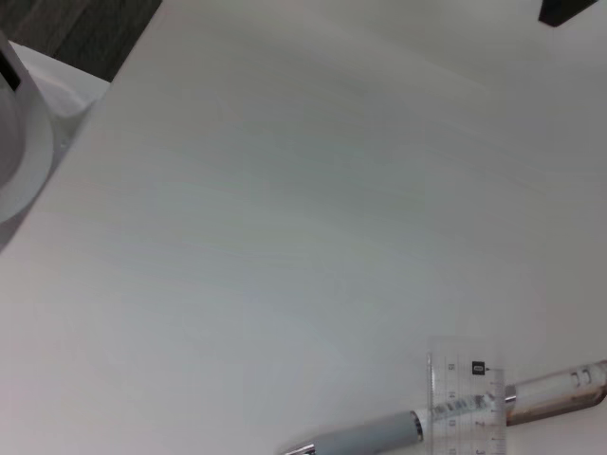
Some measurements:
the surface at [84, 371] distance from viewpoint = 21.3 centimetres
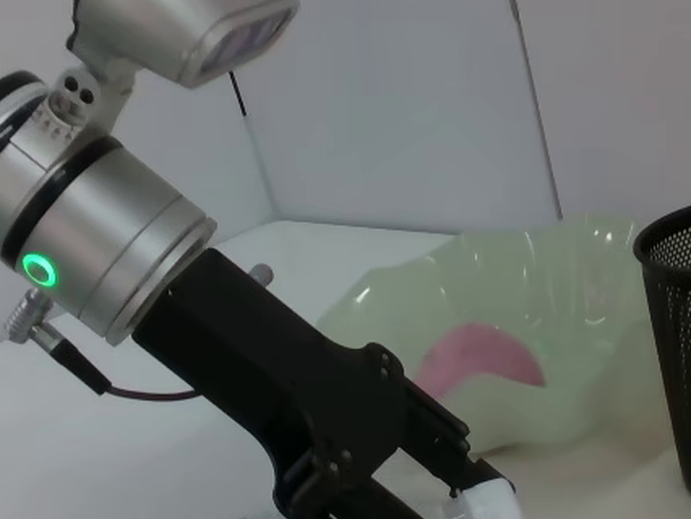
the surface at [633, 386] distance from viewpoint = 44.4 centimetres
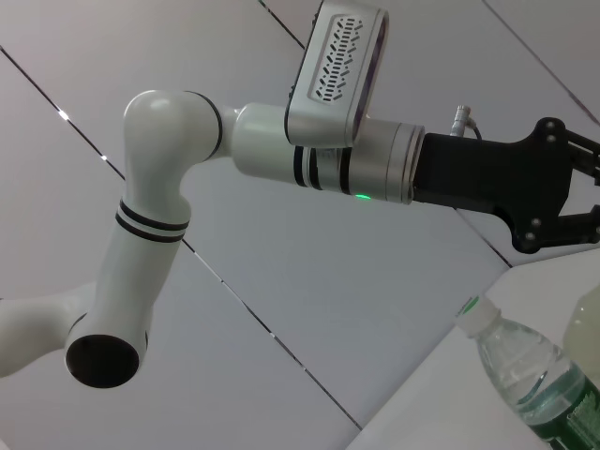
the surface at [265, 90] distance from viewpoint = 101.0 centimetres
